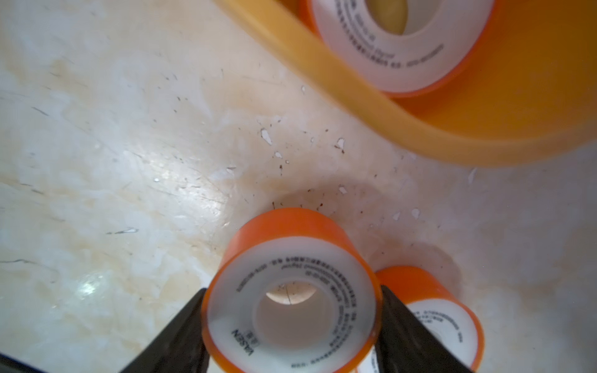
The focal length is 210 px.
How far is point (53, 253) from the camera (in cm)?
11.4
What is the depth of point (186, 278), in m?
0.123
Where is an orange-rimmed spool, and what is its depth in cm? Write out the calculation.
Position in the image: (290, 238)
Endpoints: (207, 290), (380, 290)
Size in pixels = 380 − 207 = 173 px
Real size ≈ 7.2 cm
Depth = focal length × real size ÷ size in pixels = 210 × 7.2 ÷ 173 = 8.7 cm
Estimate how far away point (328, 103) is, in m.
0.107
